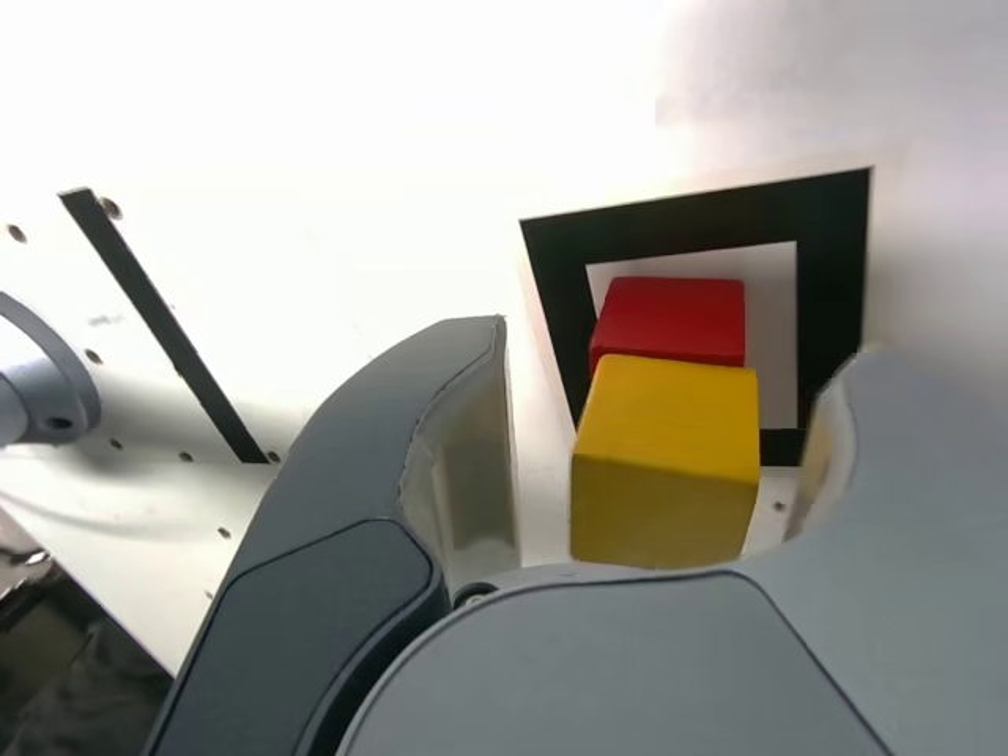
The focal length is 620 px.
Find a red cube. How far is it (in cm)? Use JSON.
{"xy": [663, 318], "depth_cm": 17.4}
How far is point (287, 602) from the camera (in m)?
0.067
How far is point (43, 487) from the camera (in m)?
0.424
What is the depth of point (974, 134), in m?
0.146
